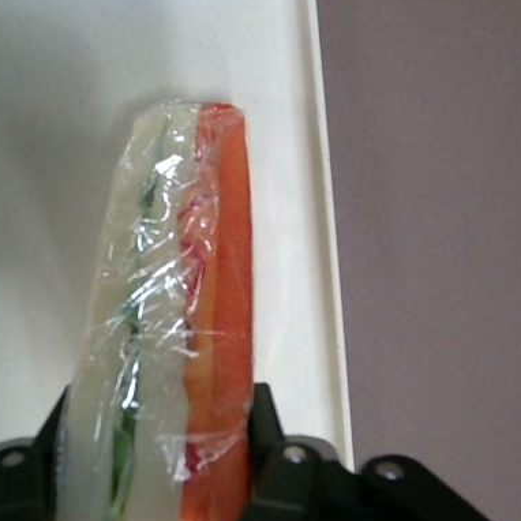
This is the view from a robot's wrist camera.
> In the gripper's own coordinates, how far up or down is the sandwich at 169,306 from its approach axis?
According to the wrist camera, the sandwich at 169,306 sits relative to the claw's center line at 33 millimeters up.
